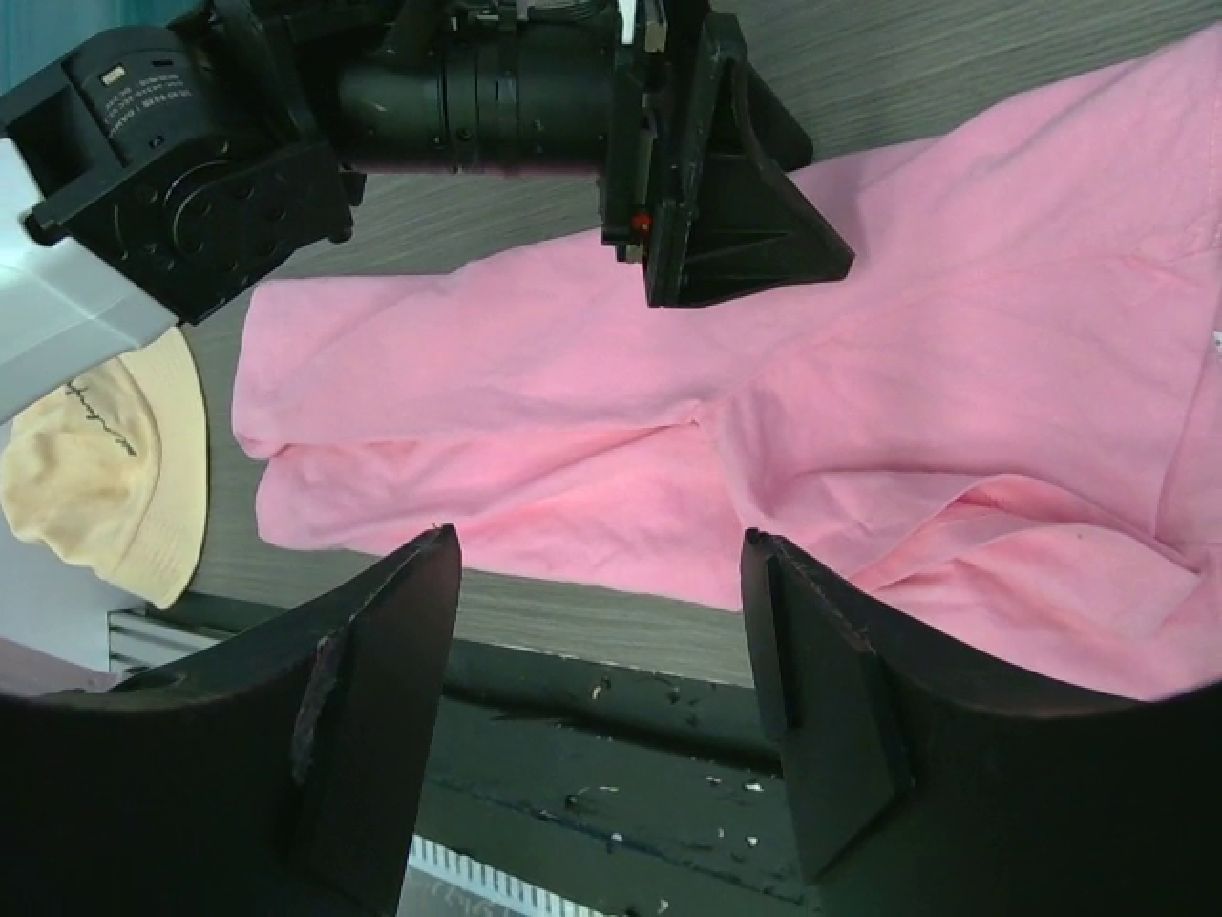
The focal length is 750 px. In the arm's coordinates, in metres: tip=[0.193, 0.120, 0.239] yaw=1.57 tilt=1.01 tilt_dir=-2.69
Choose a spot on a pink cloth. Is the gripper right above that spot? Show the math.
Pink cloth: pixel (978, 421)
Where the gripper would land: (884, 498)
Offset right in the image ≈ 0.035 m
Offset up in the image ≈ 0.032 m
Image right, in the arm's axes = (cos(yaw), sin(yaw)) = (cos(1.57), sin(1.57)) = (0.001, 1.000)
Image up, in the arm's axes = (-sin(yaw), cos(yaw)) = (-1.000, 0.001)
Move = offset right · image right + offset up · image up = 0.035 · (0.001, 1.000) + 0.032 · (-1.000, 0.001) = (-0.032, 0.035) m
New position = tip + move = (0.193, 0.120) + (-0.032, 0.035) = (0.161, 0.155) m
Length of the move = √((-0.032)² + 0.035²) = 0.047 m
Lined up (within 0.02 m)? 0.047 ≥ 0.02, so no
